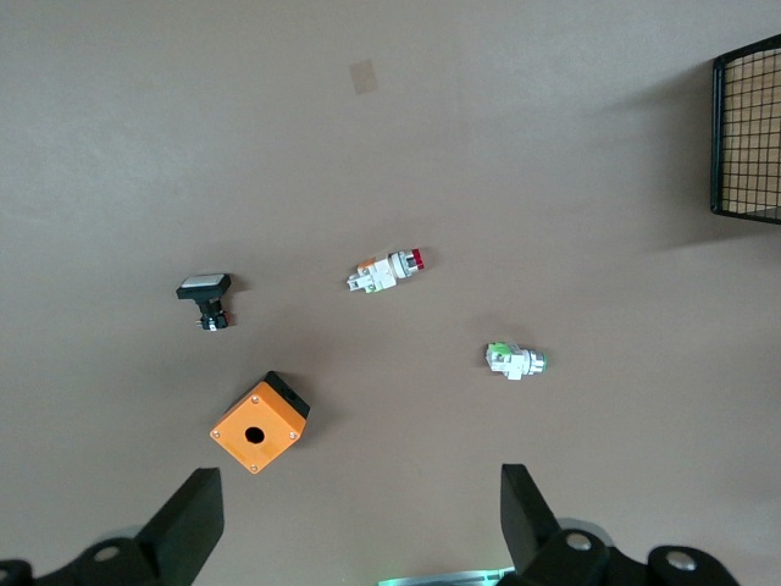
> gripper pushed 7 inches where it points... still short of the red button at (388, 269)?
yep
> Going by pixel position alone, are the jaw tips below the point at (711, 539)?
nope
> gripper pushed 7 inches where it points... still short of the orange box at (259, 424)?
yep
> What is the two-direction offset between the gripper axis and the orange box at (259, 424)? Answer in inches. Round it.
left by 6 inches / down by 4 inches
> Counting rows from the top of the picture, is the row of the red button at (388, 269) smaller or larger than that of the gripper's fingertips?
smaller
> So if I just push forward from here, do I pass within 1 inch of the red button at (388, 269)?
nope
